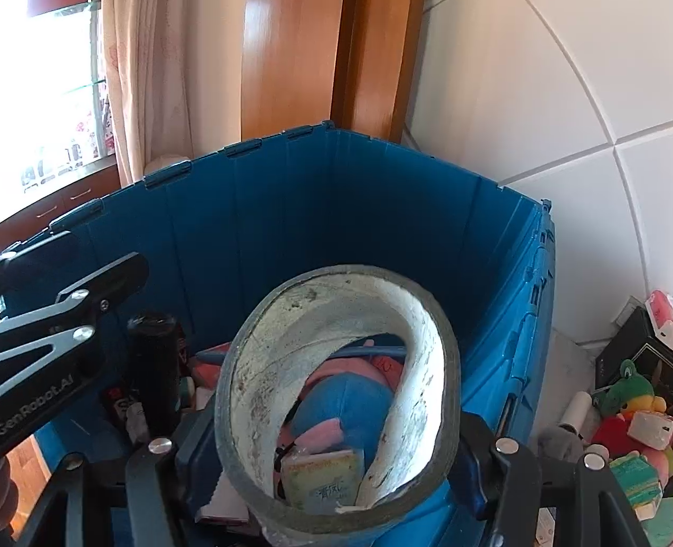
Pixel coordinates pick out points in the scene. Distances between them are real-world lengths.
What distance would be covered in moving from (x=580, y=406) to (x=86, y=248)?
761 mm

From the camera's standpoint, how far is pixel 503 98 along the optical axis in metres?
0.514

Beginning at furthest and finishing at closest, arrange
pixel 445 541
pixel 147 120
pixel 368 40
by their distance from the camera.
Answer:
pixel 147 120
pixel 368 40
pixel 445 541

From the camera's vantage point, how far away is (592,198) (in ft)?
1.578

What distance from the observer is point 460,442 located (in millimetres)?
77

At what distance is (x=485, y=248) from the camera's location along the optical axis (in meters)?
0.488

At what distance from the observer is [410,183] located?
1.679ft

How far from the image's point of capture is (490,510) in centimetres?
5.7

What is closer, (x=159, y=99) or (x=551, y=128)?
(x=551, y=128)

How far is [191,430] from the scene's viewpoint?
0.079 m

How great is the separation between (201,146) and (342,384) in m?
1.336

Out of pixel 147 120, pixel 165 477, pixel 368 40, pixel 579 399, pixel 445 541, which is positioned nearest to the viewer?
pixel 165 477

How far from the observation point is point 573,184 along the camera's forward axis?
0.499m

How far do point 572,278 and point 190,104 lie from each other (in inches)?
58.58

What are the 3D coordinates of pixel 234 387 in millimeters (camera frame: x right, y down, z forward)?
(-31, 34, 91)

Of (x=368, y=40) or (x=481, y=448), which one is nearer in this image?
(x=481, y=448)

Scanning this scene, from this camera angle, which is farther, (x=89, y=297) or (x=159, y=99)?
(x=159, y=99)

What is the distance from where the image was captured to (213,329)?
47.0 centimetres

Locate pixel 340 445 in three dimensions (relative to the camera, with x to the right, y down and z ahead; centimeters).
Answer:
(0.4, 12.6, 21.4)

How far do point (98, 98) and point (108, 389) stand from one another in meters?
1.405

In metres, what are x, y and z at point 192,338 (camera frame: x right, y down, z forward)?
(-0.211, 0.094, 0.437)

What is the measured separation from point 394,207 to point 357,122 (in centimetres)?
23.4

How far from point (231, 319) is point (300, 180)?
0.253m
